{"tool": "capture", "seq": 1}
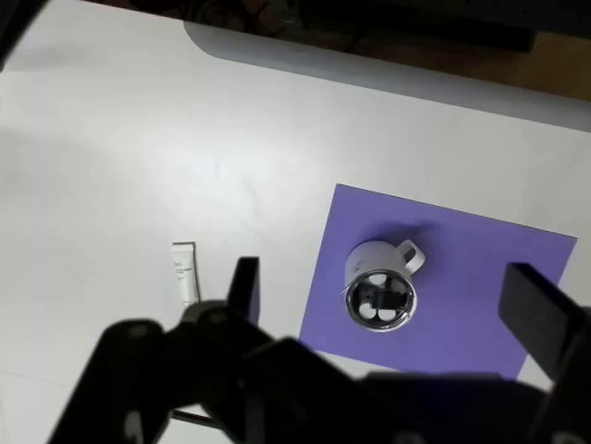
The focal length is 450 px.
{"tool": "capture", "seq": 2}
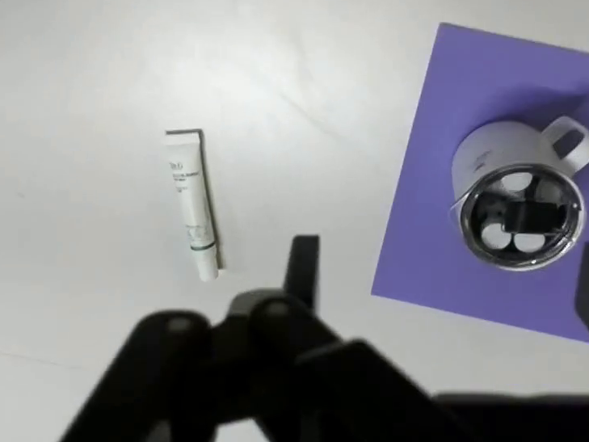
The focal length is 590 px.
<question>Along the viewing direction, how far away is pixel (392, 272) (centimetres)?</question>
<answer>about 55.4 centimeters</answer>
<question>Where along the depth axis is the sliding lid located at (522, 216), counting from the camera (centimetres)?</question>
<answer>about 40.6 centimeters</answer>
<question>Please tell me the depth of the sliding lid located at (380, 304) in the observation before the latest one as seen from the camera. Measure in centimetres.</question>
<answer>about 55.1 centimeters</answer>
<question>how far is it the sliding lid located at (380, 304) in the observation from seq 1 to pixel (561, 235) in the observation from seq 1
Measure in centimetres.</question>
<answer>about 26.6 centimeters</answer>
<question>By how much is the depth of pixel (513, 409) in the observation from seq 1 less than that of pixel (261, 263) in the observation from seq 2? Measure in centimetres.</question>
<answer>49.0 centimeters</answer>
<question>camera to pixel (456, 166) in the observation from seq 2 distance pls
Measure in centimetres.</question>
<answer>about 46.2 centimeters</answer>
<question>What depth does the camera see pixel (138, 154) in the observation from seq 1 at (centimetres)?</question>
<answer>about 61.7 centimeters</answer>
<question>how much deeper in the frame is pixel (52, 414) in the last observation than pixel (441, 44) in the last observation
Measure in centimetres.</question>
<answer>about 26.7 centimeters</answer>
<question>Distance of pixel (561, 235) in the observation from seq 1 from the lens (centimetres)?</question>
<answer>about 59.7 centimeters</answer>
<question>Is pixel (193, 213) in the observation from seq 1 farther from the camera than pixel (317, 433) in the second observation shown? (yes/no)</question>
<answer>yes</answer>
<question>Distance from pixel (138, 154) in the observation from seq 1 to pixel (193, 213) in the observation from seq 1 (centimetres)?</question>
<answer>about 10.8 centimeters</answer>
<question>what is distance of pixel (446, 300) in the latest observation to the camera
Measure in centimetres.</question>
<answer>about 55.7 centimeters</answer>
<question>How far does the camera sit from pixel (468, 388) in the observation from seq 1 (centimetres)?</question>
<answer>about 9.3 centimeters</answer>
